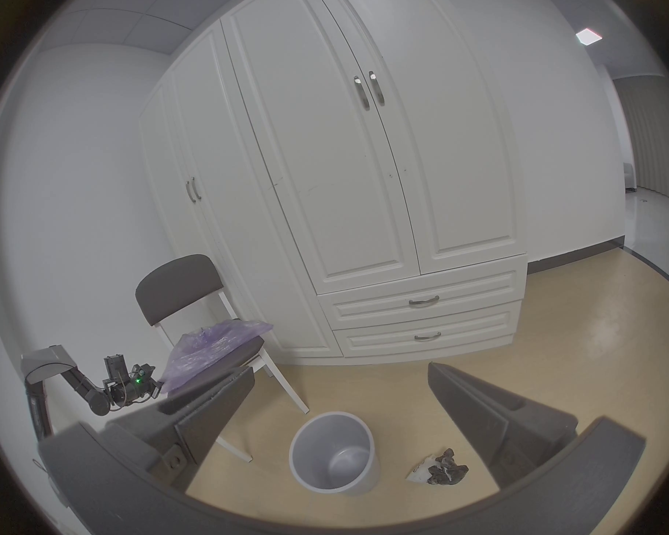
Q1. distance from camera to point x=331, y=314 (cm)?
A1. 77.0 centimetres

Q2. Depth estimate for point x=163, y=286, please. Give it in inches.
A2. 25.1 inches

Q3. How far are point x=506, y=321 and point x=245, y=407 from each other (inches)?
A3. 51.2 inches

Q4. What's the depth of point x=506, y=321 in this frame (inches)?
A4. 22.8 inches

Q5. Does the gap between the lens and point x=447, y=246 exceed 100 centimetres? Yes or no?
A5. no

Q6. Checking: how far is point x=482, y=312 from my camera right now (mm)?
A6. 594 millimetres

